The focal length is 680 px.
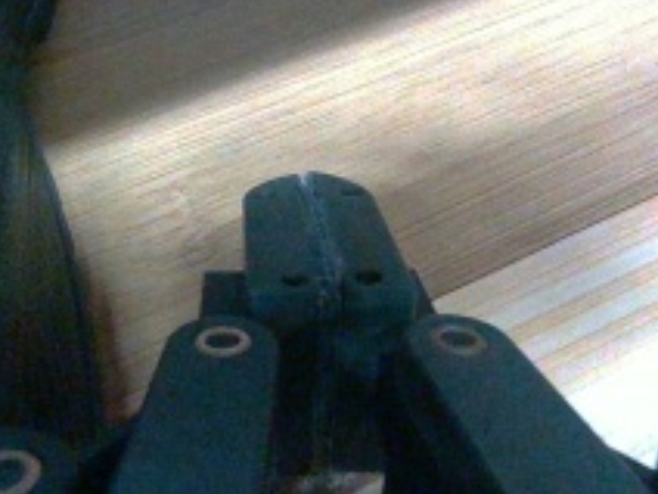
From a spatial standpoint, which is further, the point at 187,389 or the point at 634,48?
the point at 634,48

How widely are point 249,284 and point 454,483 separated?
0.101 feet

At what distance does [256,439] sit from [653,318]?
8.5cm

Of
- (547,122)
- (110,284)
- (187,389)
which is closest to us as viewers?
(187,389)

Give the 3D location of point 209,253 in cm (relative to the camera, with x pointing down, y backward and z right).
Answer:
(0.1, -11.7, -2.1)

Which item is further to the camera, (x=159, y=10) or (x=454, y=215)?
(x=159, y=10)

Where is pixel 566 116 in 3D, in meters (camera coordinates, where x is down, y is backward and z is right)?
(-0.026, -0.137, 0.045)

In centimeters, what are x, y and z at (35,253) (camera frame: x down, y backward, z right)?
(0.1, -8.9, -4.1)

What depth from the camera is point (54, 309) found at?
89 mm

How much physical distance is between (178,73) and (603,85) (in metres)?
0.086

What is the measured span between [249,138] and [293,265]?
0.182ft

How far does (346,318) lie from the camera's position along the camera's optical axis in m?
0.077

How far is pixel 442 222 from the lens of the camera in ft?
0.406

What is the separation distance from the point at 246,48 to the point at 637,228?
0.083m

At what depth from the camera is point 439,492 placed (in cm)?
6.4

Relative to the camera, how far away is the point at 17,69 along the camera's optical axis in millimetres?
129

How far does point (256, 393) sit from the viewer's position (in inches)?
2.47

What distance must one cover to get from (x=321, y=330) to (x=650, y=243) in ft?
0.243

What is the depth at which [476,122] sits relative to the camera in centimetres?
13.5

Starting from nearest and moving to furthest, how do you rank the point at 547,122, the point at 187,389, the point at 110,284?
1. the point at 187,389
2. the point at 110,284
3. the point at 547,122

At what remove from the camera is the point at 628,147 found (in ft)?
0.439

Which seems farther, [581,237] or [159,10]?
[159,10]

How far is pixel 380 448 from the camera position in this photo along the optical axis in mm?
83
